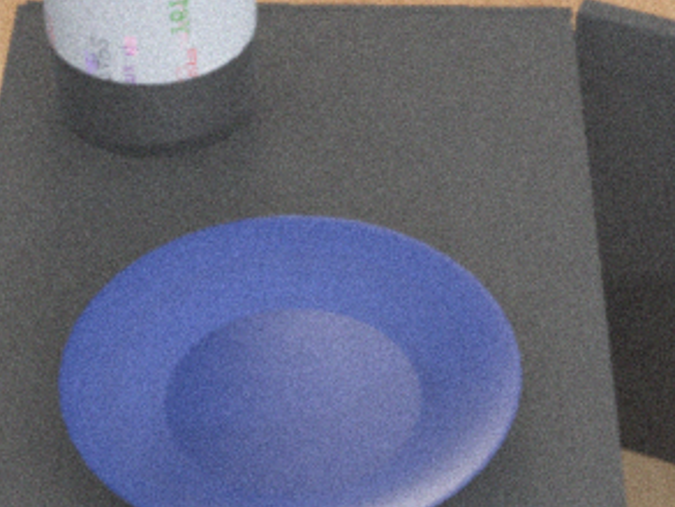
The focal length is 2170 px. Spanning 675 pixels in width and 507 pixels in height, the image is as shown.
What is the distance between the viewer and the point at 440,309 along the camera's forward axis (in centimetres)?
84.2

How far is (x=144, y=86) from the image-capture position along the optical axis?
90.4cm

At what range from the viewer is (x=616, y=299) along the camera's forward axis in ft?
3.66

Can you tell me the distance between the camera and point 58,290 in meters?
0.87

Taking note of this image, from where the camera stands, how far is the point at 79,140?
3.081 feet

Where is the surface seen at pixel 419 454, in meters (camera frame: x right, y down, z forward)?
(0.030, 0.073, 0.793)

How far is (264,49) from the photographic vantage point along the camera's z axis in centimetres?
98.6

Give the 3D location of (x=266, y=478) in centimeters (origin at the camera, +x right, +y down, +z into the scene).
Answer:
(-2.5, 8.1, 79.1)

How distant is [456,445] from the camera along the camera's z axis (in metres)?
0.79

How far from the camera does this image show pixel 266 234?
0.87m

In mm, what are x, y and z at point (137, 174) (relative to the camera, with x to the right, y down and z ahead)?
(-84, -33, 922)

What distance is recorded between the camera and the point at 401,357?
0.84m
